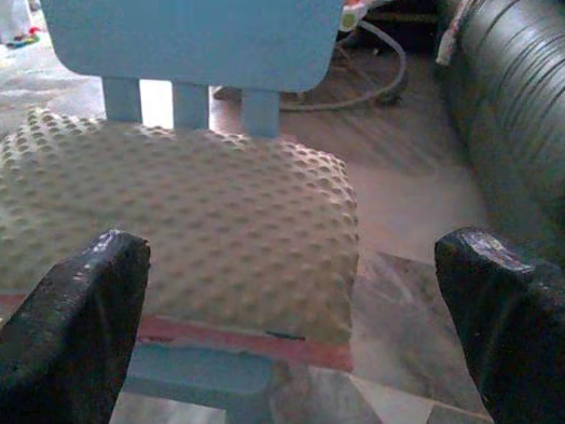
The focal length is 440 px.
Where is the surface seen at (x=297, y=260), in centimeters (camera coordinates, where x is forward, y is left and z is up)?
(36.9, -1.3, -4.1)

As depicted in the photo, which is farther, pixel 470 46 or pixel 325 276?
pixel 470 46

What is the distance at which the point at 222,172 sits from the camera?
452 mm

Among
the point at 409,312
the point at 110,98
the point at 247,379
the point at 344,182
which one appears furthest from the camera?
the point at 409,312

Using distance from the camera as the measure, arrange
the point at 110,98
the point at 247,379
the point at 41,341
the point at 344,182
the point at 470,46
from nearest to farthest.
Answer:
the point at 41,341
the point at 247,379
the point at 344,182
the point at 110,98
the point at 470,46

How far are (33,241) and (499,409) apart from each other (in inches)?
15.54

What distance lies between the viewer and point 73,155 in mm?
462

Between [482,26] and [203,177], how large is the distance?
880 millimetres

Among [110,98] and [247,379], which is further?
[110,98]

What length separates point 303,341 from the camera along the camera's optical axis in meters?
0.35

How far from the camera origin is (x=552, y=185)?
0.65 metres

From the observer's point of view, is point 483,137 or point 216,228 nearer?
point 216,228

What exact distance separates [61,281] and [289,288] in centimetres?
28.9

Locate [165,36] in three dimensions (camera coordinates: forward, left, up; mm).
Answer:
(500, 133, 201)

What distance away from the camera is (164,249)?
376mm

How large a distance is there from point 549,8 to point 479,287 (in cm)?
99.3

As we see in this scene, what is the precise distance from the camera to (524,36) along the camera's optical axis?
855mm

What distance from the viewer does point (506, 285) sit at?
78 mm

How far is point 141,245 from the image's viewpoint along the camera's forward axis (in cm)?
9.9

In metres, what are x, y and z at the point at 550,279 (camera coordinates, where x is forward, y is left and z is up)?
(0.075, -0.044, -0.011)

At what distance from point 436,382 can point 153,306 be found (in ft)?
1.88

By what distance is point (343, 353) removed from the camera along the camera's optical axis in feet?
1.18

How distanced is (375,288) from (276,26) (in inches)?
22.63
